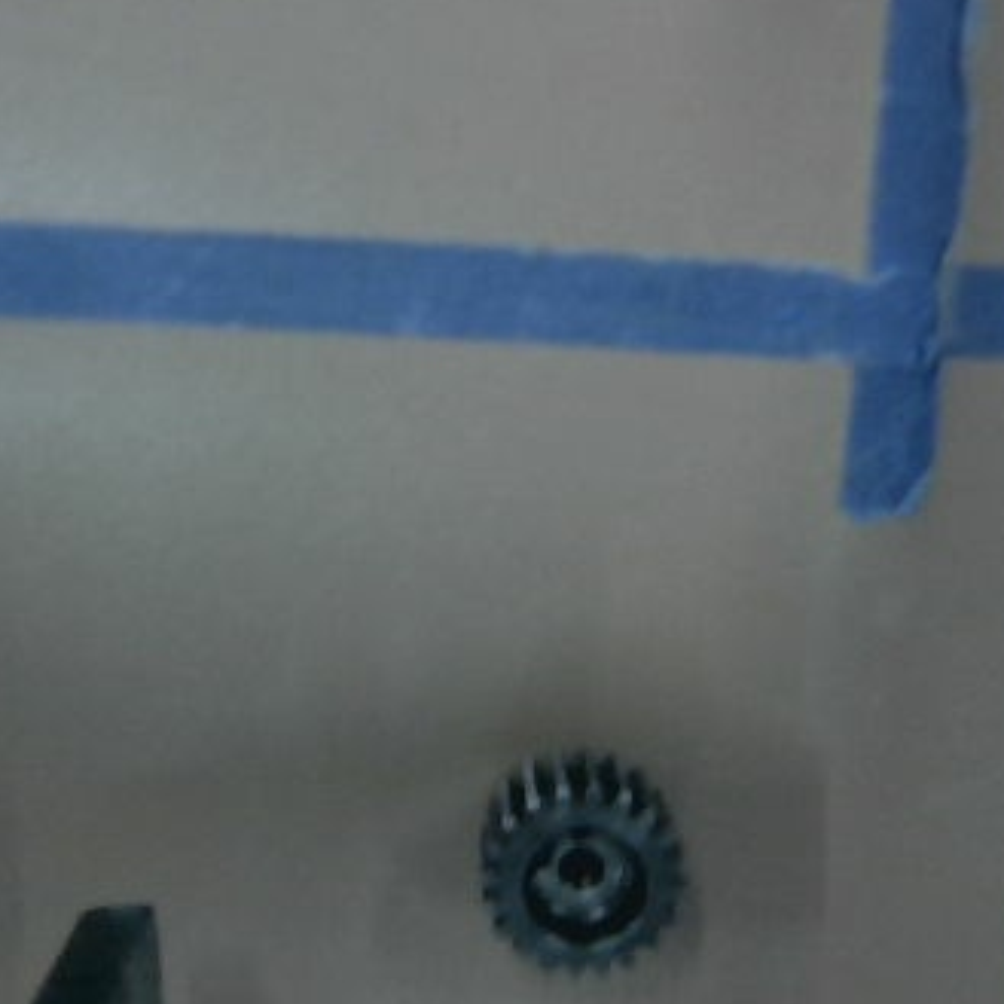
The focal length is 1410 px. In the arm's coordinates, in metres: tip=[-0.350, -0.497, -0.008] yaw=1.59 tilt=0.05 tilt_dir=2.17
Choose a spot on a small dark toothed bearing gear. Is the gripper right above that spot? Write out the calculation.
Small dark toothed bearing gear: pixel (578, 865)
Where the gripper would land: (581, 931)
Error right in the picture ~ -0.001 m
Error up in the picture ~ 0.010 m
Picture right, in the arm's axes = (cos(yaw), sin(yaw)) = (cos(1.59), sin(1.59)) = (-0.019, 1.000)
Picture up, in the arm's axes = (-sin(yaw), cos(yaw)) = (-1.000, -0.019)
Move = error right * picture right + error up * picture up = -0.001 * (-0.019, 1.000) + 0.010 * (-1.000, -0.019) = (-0.010, -0.001) m
New position = tip + move = (-0.350, -0.497) + (-0.010, -0.001) = (-0.360, -0.498) m
Distance to move = sqrt((-0.010)**2 + (-0.001)**2) = 0.010 m
Lined up (within 0.02 m)? 0.010 < 0.02, so yes
